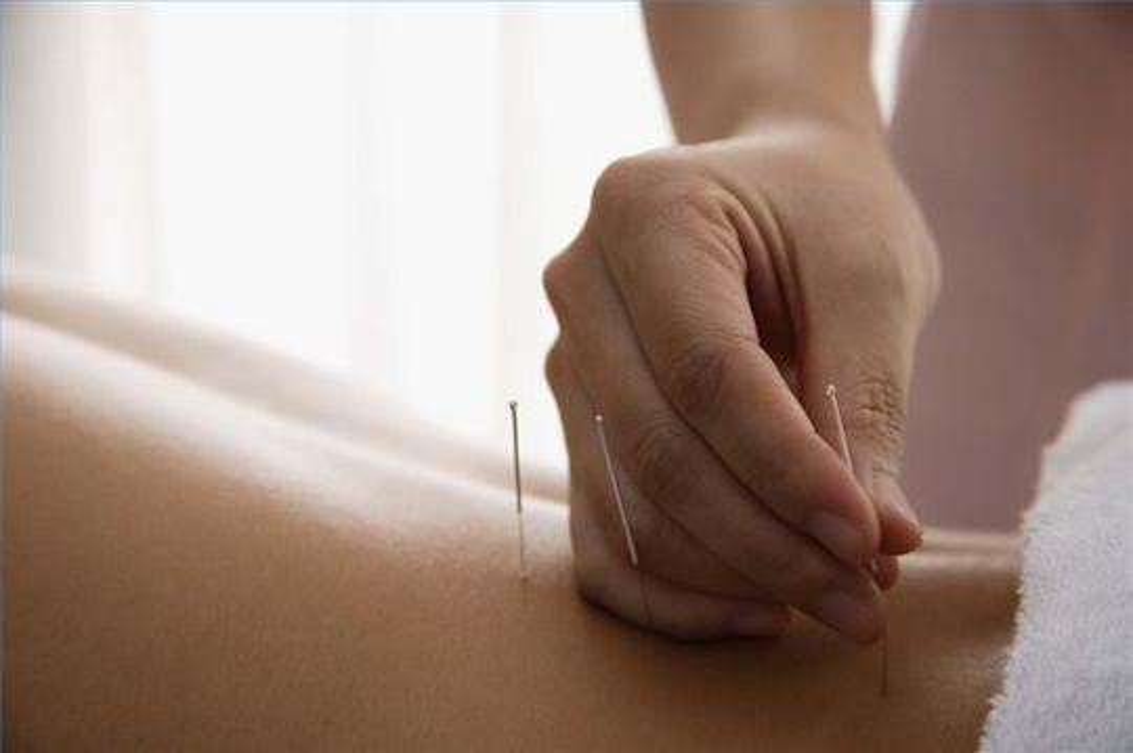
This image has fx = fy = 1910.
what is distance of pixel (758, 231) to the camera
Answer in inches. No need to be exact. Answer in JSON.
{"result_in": 15}

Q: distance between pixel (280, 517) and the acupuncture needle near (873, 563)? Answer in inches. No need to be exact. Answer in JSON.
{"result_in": 4}

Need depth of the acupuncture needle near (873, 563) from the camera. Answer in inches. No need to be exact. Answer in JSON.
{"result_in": 13}

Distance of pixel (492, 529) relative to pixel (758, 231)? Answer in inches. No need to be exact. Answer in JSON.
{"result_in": 3}

